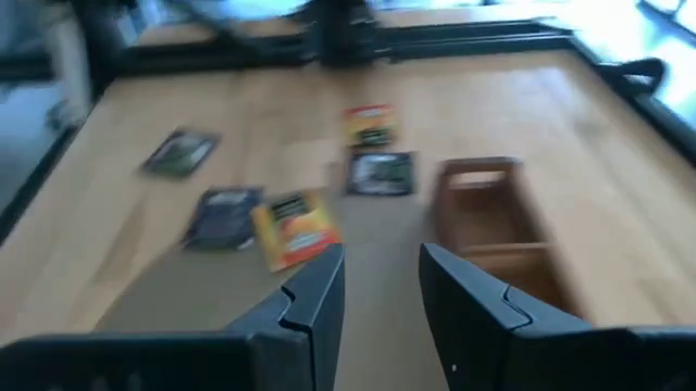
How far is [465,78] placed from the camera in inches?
20.25

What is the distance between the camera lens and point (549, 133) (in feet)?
1.415

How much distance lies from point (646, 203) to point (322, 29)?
1.502 feet

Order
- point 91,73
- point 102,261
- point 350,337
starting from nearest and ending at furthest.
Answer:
point 350,337 → point 102,261 → point 91,73

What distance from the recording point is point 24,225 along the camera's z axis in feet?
1.165

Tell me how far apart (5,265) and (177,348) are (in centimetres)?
42.4

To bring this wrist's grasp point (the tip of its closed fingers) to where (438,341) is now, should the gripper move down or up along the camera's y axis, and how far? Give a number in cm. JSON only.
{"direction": "down", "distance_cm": 1.8}

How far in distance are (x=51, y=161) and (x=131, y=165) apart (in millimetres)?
101

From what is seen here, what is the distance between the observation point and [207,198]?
37.1 centimetres

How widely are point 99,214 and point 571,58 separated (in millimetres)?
670

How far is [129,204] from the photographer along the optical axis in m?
0.370

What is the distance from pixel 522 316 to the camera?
6.2 cm

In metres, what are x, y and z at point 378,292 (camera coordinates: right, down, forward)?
(0.021, 0.081, 0.300)

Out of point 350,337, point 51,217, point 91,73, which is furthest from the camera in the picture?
point 91,73

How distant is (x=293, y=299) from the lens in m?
0.069

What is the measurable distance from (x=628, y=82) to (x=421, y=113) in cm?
28.4

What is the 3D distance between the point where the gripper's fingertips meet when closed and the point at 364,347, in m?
0.189

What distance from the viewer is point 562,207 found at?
1.165 ft

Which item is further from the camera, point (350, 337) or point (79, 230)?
point (79, 230)

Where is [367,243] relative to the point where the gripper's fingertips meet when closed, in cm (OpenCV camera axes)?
(0.1, 2.6, 22.3)

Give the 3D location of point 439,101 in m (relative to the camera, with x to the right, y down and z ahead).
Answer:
(0.116, -0.129, 0.478)

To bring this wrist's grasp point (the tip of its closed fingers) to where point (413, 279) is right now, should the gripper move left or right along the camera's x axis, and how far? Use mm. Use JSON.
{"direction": "right", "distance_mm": 41}

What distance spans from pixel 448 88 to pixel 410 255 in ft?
0.931

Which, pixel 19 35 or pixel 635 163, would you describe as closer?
pixel 635 163

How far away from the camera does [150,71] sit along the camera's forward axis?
538 millimetres

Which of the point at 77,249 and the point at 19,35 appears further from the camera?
the point at 19,35

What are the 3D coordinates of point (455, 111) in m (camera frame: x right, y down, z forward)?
(0.132, -0.113, 0.464)
